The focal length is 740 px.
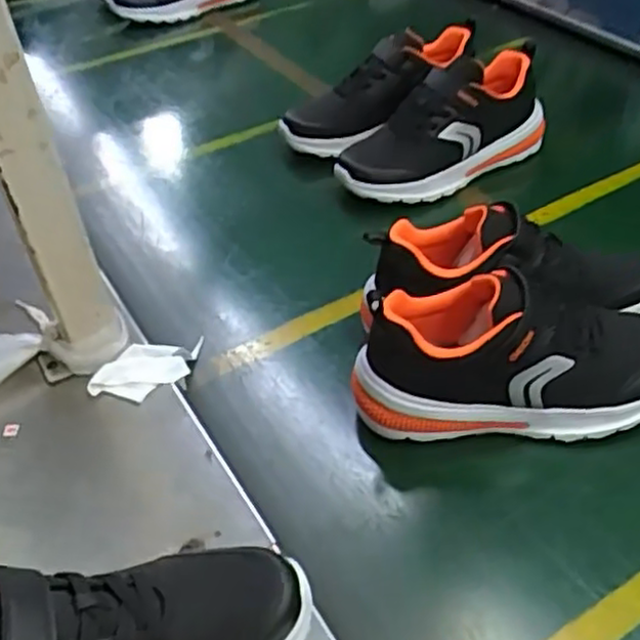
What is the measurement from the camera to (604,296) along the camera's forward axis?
605 mm

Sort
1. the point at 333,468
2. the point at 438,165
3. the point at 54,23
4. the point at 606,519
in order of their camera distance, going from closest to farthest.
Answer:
the point at 606,519 < the point at 333,468 < the point at 438,165 < the point at 54,23

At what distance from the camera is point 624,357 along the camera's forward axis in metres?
0.54

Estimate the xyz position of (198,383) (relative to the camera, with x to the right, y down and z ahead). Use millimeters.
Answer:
(-104, 54, 631)

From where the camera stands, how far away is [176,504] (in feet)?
1.71

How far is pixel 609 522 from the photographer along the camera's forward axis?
20.12 inches

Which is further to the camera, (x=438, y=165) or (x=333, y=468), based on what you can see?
(x=438, y=165)

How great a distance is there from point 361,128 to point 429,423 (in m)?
0.46

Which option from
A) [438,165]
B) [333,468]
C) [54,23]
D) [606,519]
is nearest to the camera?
[606,519]

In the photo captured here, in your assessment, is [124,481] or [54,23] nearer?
[124,481]

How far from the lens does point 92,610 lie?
36.8 cm

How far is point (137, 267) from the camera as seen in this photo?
79.2cm

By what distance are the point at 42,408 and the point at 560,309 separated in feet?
1.37

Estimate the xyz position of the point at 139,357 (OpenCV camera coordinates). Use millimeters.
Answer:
(-150, 32, 618)

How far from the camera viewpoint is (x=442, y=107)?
80.7cm

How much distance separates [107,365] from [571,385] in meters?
0.37

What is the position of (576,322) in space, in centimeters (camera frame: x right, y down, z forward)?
(19.5, 0.2, 55.8)

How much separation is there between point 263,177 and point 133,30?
59.0cm

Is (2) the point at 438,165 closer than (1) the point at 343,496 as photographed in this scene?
No

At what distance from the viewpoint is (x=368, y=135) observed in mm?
876

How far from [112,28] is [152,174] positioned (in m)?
0.55

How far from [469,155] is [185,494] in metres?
0.50

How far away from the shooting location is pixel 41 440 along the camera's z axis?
1.932 feet
